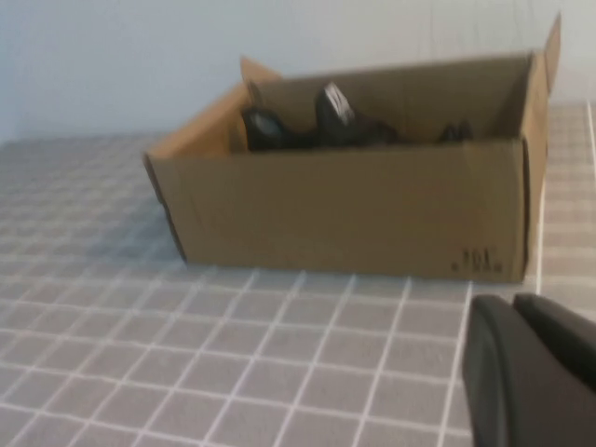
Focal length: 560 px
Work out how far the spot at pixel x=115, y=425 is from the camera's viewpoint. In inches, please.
16 inches.
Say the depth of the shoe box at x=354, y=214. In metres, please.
0.45 metres.
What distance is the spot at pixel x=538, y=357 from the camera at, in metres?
0.07 metres.
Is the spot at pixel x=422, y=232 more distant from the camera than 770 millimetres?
No.
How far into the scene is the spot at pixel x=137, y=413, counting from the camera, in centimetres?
40 centimetres.
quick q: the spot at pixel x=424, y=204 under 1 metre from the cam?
Yes.
